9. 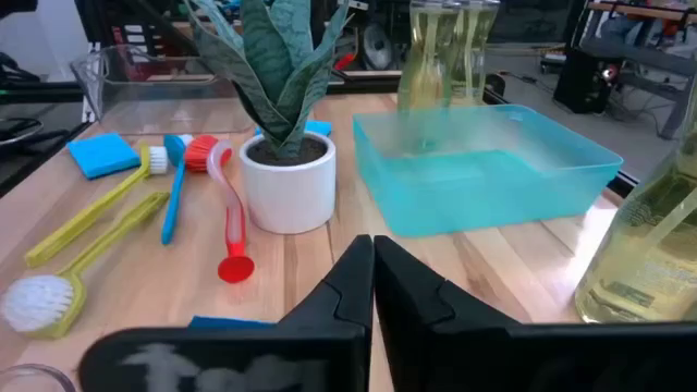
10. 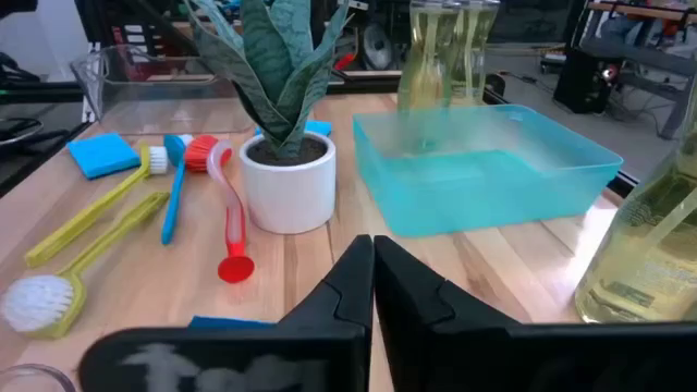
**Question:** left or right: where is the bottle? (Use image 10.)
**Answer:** Right.

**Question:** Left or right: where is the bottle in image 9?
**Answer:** Right.

